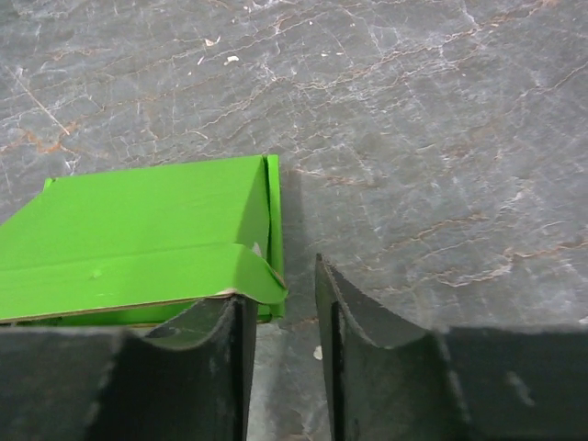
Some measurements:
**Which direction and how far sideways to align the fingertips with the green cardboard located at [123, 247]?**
5.8 centimeters to the left

